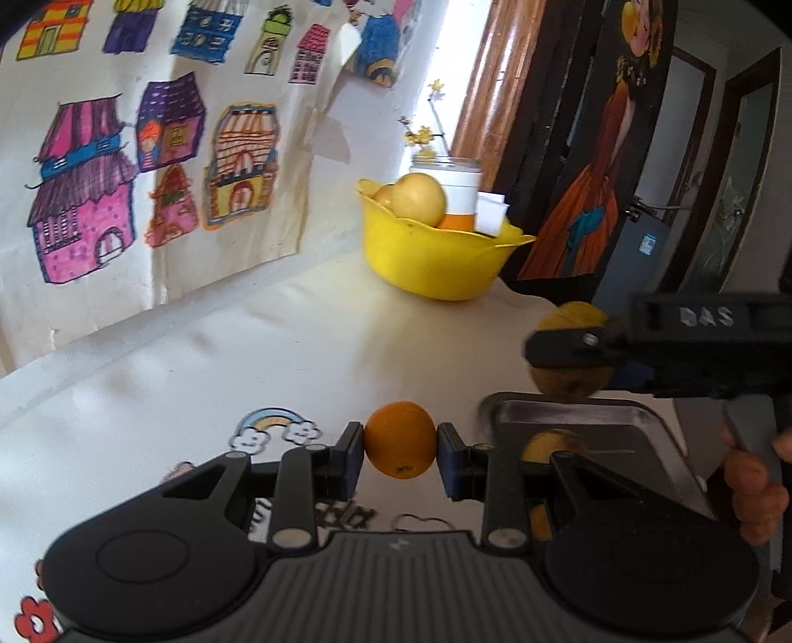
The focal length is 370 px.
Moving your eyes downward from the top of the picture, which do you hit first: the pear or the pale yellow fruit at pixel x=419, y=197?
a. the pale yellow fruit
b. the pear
a. the pale yellow fruit
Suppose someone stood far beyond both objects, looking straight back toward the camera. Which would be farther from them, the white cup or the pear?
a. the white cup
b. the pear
b. the pear
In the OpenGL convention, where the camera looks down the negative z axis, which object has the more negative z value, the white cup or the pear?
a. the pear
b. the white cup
b. the white cup
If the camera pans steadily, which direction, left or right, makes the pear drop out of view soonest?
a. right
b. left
b. left
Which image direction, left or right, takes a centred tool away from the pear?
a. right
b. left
b. left
